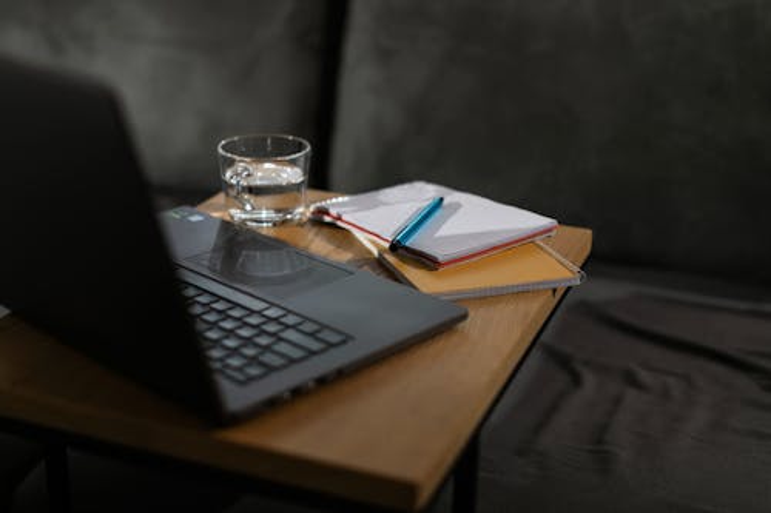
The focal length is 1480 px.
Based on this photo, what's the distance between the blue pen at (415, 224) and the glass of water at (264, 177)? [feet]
about 0.5 feet
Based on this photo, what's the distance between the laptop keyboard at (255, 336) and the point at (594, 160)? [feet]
about 2.2 feet
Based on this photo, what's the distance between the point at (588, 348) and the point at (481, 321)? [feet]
about 1.2 feet
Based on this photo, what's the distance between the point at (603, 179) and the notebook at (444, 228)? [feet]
about 1.4 feet
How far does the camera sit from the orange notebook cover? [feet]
about 3.8 feet
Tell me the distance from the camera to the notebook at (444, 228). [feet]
about 4.0 feet
